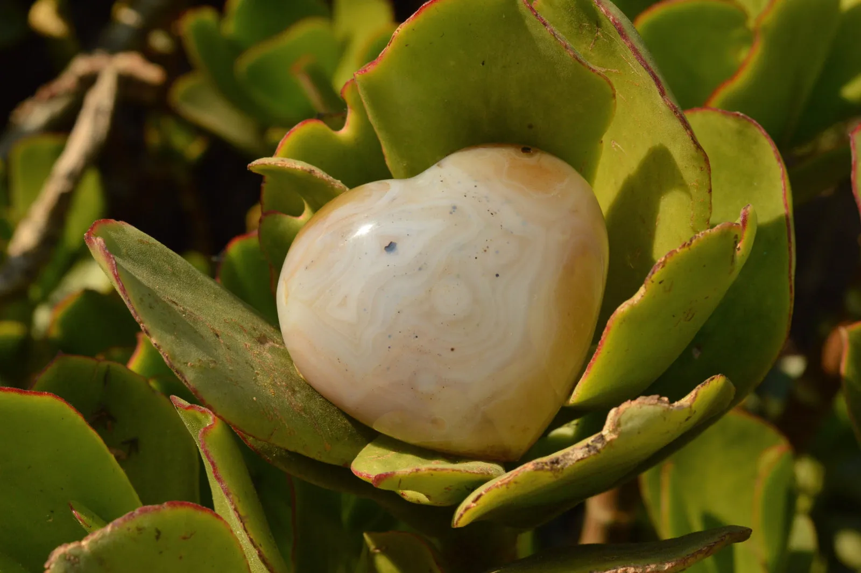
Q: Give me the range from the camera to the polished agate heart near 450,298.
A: Close to 210 millimeters.
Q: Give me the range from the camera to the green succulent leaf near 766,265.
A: Close to 235 millimeters.
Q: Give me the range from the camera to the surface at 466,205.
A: Close to 215 millimeters.
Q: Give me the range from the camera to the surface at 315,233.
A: Close to 220 millimeters.
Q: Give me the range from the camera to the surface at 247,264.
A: Close to 264 millimeters.
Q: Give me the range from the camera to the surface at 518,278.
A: Close to 210 millimeters.
